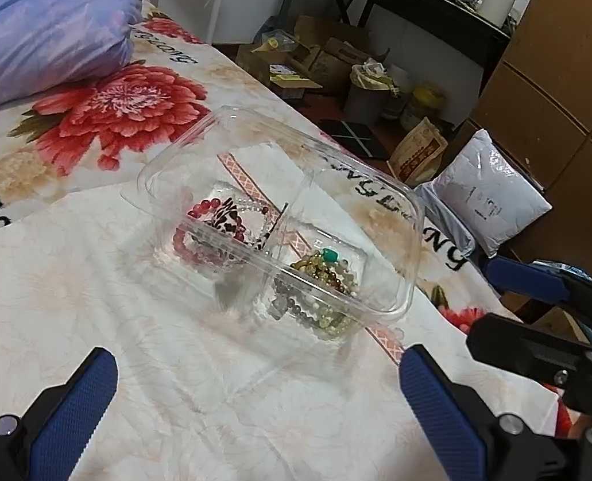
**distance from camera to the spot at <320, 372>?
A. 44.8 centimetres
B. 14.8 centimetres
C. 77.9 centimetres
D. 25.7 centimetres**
D

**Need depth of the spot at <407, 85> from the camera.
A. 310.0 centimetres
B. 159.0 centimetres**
B

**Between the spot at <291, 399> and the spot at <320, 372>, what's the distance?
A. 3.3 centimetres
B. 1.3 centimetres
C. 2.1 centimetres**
A

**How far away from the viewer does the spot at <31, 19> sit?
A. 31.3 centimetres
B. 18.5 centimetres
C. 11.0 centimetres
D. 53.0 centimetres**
A

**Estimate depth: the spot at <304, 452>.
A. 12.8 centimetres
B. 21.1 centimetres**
B

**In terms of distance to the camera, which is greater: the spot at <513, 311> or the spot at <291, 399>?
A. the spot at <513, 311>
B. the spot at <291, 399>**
A

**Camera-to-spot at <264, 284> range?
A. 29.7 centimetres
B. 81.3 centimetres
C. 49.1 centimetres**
A

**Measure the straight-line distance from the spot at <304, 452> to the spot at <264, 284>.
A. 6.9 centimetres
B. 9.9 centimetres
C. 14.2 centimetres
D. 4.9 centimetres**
C

